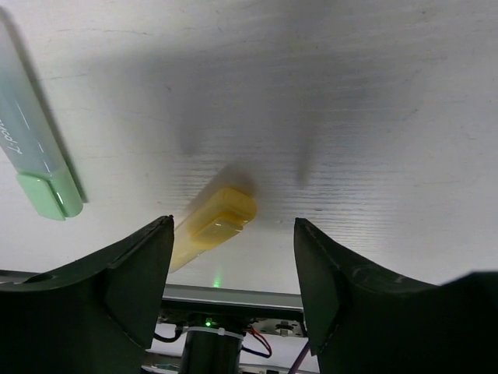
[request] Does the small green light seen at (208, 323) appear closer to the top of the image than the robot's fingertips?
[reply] no
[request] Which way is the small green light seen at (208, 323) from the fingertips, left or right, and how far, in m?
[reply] left 0.032
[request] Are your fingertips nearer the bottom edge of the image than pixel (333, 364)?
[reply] no
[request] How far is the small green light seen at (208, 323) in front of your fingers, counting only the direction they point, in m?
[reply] 0.013
